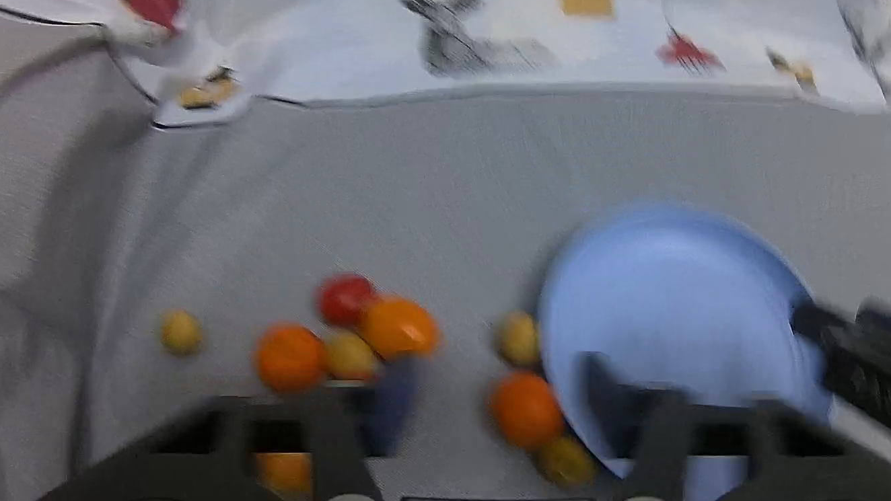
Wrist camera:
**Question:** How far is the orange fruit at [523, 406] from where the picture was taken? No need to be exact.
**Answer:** 0.24 m

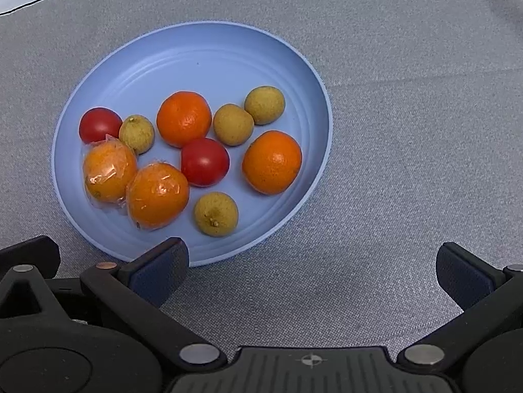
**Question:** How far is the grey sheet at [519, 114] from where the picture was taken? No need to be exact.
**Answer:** 0.30 m

